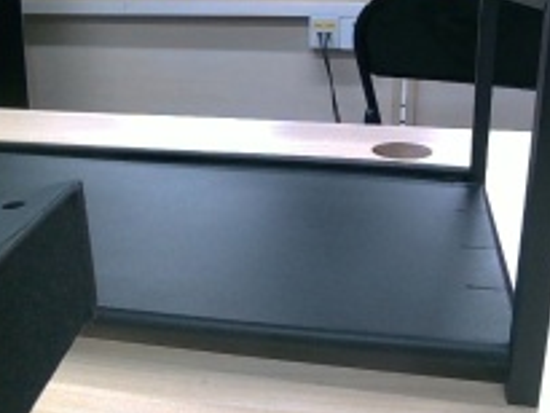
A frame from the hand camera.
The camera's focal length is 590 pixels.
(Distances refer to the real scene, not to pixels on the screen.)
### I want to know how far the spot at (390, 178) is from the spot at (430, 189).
Around 3.0cm.

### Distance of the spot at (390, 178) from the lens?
Around 38.2cm.

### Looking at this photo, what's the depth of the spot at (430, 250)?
Around 28.0cm.

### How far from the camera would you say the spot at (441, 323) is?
Around 22.2cm.

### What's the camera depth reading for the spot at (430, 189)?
Around 36.3cm.

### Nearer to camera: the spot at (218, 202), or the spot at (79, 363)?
The spot at (79, 363).

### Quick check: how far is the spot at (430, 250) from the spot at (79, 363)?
Around 16.1cm.

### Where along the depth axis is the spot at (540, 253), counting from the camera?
Around 17.2cm.

